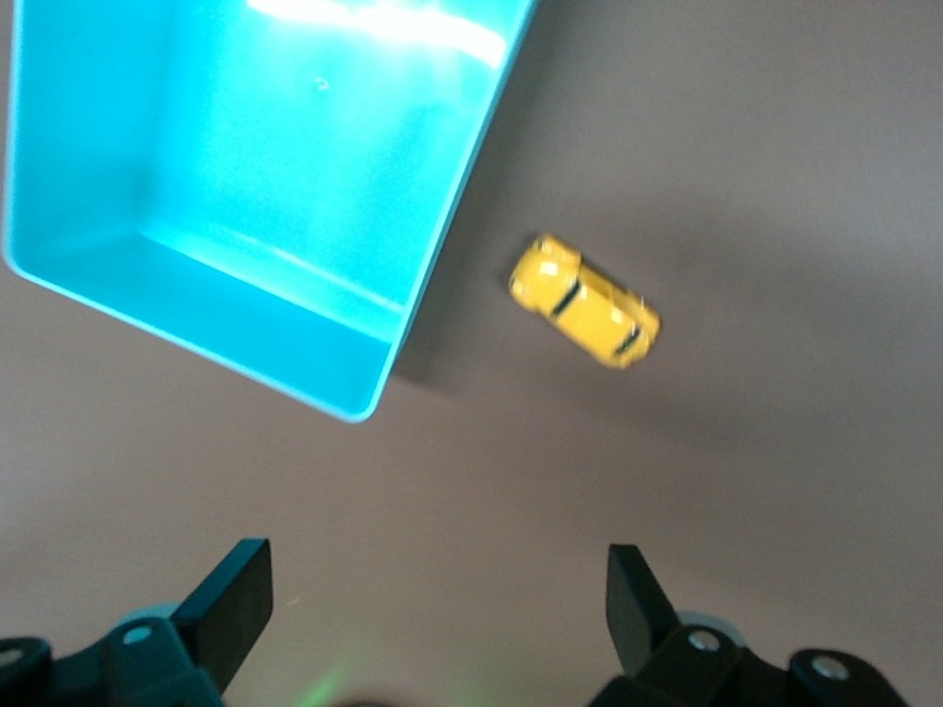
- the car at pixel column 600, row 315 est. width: 0.045 m.
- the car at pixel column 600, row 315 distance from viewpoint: 0.370 m.
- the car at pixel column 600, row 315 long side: 0.106 m.
